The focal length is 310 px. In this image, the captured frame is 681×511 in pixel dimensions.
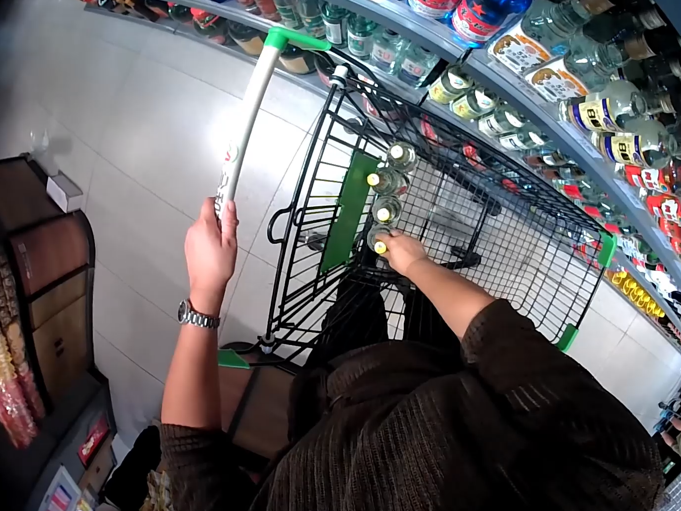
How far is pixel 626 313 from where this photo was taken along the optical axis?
1.74 m

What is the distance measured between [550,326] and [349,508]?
2.847 feet

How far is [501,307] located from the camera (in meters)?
0.36

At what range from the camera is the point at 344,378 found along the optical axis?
1.635 feet

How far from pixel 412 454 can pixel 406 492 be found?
41mm

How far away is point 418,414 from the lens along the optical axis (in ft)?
0.88

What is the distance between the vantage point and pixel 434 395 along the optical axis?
0.952 feet

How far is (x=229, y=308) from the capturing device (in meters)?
1.99

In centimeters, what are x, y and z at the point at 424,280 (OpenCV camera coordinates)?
(15.6, 4.7, 55.6)

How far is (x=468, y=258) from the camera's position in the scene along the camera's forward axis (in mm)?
969

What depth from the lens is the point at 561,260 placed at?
2.563ft

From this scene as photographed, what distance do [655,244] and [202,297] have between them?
97.9 centimetres

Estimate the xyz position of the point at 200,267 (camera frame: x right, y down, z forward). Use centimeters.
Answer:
(-19.0, 1.6, 37.9)

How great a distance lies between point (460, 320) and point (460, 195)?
0.63 meters

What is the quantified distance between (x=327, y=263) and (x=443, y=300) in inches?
11.44

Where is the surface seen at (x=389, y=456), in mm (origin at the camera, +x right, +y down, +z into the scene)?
(34, 183, 232)

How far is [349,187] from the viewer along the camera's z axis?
0.63 meters
